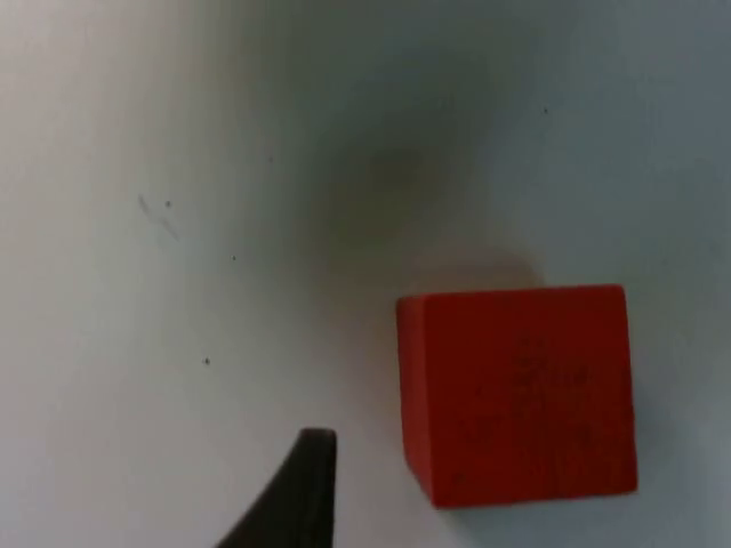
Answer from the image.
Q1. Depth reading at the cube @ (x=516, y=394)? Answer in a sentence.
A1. The distance between the lens and the cube @ (x=516, y=394) is 6.4 inches.

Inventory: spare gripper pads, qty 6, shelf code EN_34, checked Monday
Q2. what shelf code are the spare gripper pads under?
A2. The spare gripper pads are under shelf code EN_34.

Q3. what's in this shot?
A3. A cube sits on a pale, lightly marked surface, with a dark gripper tip poking in at the bottom edge.

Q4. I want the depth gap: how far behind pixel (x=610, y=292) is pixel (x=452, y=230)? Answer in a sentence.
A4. Along the depth axis, pixel (x=452, y=230) lies beyond pixel (x=610, y=292) by 1.8 inches.

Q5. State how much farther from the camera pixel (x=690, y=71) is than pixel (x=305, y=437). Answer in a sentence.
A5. The depth of pixel (x=690, y=71) exceeds that of pixel (x=305, y=437) by 4.4 inches.

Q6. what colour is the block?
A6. Red

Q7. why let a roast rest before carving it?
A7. Resting lets the meat hold on to more of its juices when it's cut.

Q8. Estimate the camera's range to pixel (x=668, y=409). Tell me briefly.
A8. Pixel (x=668, y=409) is at a depth of 8.5 inches.

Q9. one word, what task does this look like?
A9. Grasping

